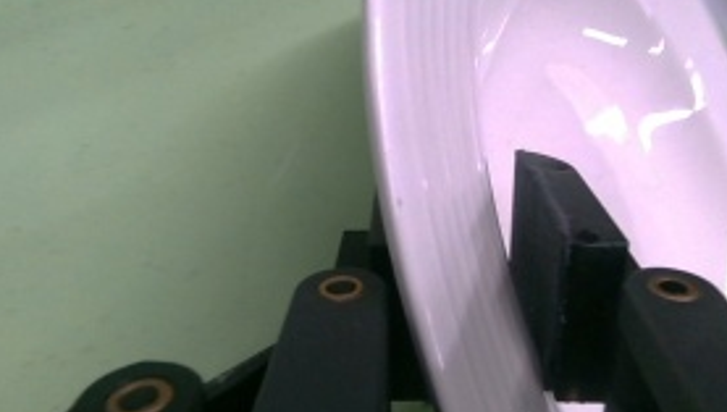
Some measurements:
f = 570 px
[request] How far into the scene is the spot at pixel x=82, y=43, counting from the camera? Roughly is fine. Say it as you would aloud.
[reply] four inches
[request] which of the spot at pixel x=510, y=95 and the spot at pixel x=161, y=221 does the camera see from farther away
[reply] the spot at pixel x=510, y=95
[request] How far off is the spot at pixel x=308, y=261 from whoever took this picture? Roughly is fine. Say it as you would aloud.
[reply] five inches
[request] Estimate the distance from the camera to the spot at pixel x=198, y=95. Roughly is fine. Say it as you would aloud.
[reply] five inches
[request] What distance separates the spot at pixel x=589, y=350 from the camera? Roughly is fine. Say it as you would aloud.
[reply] three inches
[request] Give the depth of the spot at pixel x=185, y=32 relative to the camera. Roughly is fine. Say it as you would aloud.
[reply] five inches
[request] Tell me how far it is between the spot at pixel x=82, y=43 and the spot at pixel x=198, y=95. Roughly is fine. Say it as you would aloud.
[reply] one inch
